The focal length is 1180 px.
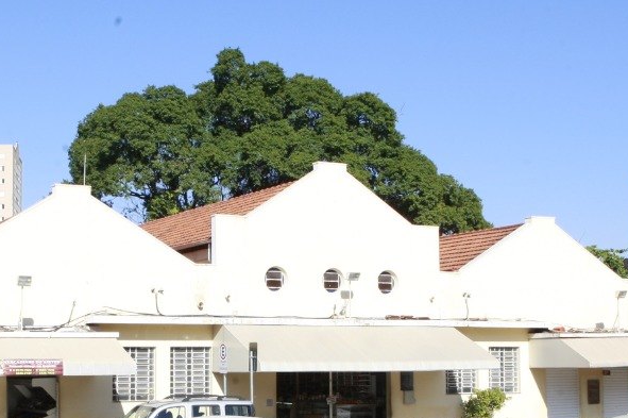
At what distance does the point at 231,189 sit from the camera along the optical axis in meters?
55.0

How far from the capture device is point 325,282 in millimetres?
33728

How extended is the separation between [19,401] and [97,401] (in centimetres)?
201

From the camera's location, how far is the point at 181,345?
31566 mm

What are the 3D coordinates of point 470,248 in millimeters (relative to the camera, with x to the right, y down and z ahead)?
(5044, 1288, 38691)

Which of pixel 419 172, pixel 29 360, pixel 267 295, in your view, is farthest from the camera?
pixel 419 172

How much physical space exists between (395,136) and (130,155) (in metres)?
12.9

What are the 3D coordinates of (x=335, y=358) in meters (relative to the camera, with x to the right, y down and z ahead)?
(0.55, 3.91, 30.70)

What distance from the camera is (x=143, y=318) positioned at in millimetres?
30491

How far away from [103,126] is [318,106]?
10228mm

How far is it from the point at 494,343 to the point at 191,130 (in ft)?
79.5

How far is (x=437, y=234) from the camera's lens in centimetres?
3571

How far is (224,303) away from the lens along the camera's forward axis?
105 feet

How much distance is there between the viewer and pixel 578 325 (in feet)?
125

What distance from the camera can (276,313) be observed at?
3286 centimetres

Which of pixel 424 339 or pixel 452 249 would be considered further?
pixel 452 249

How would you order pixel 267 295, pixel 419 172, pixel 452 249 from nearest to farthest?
pixel 267 295, pixel 452 249, pixel 419 172

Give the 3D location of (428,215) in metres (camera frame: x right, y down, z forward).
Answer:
(5.27, 0.31, 55.09)

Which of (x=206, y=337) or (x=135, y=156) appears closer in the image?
(x=206, y=337)

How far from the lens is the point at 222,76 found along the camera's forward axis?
2266 inches

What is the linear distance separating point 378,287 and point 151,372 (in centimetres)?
738

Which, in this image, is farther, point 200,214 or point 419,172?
point 419,172

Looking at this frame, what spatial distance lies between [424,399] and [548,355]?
420 cm
